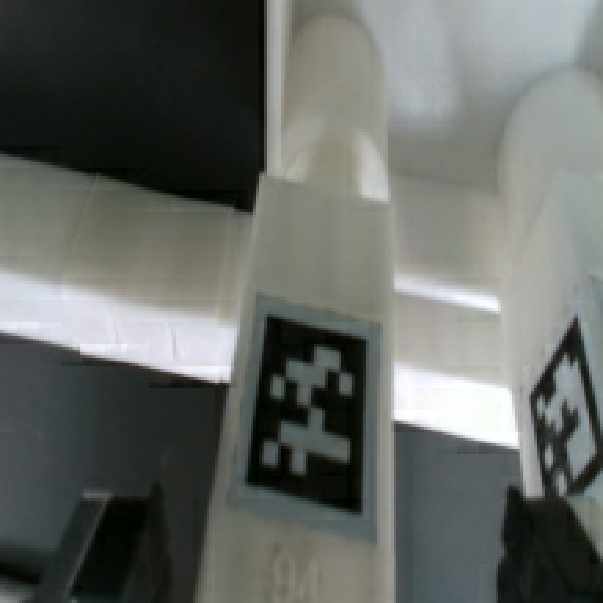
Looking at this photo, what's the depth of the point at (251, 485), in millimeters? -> The depth is 72 mm.
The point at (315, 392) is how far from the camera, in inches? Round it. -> The depth is 3 in.
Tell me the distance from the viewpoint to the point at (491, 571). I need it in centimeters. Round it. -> Approximately 29 cm.
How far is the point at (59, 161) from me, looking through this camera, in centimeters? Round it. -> Looks like 16 cm.
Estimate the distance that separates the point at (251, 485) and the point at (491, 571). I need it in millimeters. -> 271 mm or so.
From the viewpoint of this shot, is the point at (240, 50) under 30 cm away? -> yes
